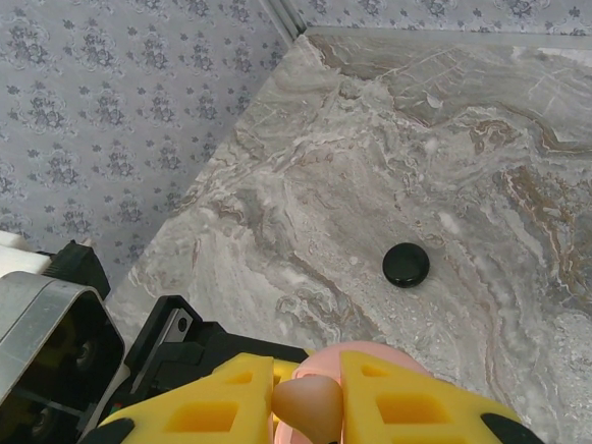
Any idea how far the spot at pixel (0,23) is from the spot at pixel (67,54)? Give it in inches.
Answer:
3.0 inches
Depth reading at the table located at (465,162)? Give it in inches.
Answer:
17.7 inches
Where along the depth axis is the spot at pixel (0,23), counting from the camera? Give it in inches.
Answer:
19.3 inches
